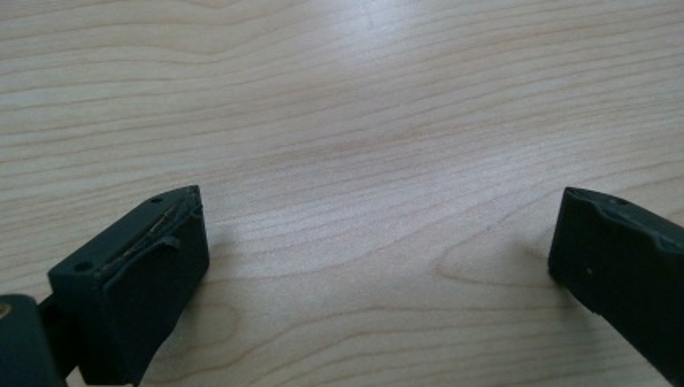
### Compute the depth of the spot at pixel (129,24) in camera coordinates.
Its depth is about 13.5 cm.

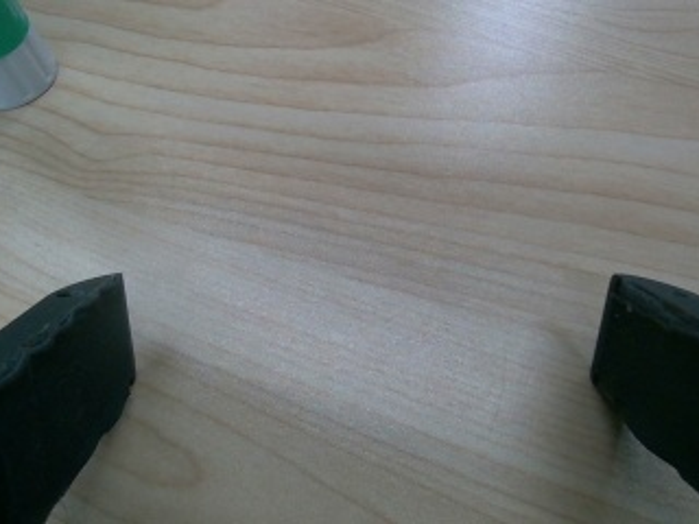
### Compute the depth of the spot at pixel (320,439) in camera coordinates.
Its depth is about 9.1 cm.

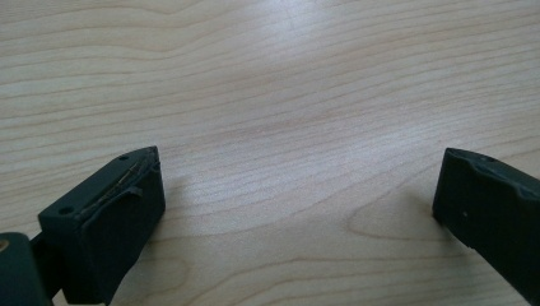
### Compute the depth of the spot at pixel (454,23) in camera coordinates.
Its depth is about 13.1 cm.

